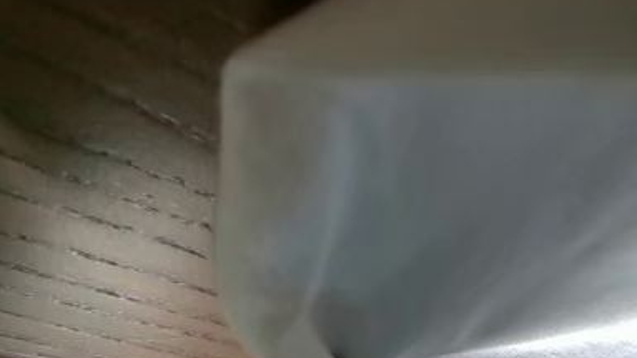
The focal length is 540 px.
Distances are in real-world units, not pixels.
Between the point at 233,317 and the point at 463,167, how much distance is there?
1.53 inches

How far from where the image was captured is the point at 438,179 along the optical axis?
0.199 ft

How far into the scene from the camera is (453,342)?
0.084 m

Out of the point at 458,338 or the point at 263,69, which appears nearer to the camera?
the point at 263,69

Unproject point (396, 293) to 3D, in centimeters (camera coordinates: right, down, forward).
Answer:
(1.1, 1.6, 7.5)

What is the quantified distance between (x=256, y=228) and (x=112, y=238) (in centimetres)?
1.7

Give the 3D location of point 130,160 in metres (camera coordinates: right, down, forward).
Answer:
(-0.019, -0.002, 0.056)

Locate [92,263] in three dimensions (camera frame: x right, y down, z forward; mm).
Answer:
(-28, 11, 68)

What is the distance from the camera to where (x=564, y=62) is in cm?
5.0

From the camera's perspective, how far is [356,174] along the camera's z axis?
0.060m

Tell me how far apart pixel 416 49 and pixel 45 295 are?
0.188 feet

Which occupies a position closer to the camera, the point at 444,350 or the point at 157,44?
the point at 157,44

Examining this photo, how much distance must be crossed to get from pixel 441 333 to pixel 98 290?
0.162 feet

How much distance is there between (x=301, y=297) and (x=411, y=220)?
19 mm

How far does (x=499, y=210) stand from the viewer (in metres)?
0.064

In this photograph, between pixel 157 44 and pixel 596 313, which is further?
pixel 596 313

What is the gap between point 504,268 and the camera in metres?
0.071

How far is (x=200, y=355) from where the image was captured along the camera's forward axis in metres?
0.086

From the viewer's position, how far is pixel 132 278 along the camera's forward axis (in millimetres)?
70

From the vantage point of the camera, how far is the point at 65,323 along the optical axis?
7.8 centimetres
